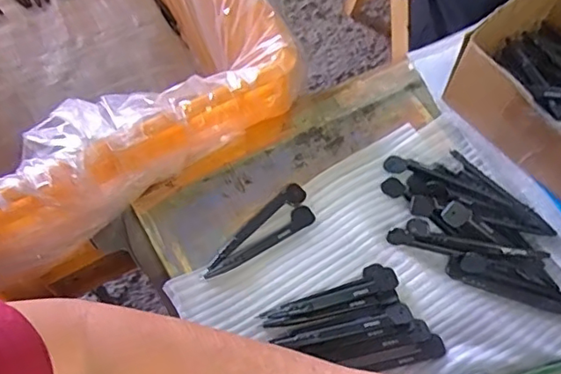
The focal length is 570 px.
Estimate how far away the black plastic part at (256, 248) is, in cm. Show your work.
Edge pixels: (204, 274), (312, 210)
True size ≈ 9.6 cm
Size in the image = sqrt((312 - 204)^2 + (274 - 210)^2) = 126 px
Distance from the camera = focal length * true size / size in the image = 570 * 9.6 / 126 = 43.4 cm
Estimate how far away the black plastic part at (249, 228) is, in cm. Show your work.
Edge pixels: (205, 274), (302, 187)
True size ≈ 10.1 cm
Size in the image = sqrt((302 - 205)^2 + (274 - 187)^2) = 130 px
Distance from the camera = focal length * true size / size in the image = 570 * 10.1 / 130 = 44.3 cm
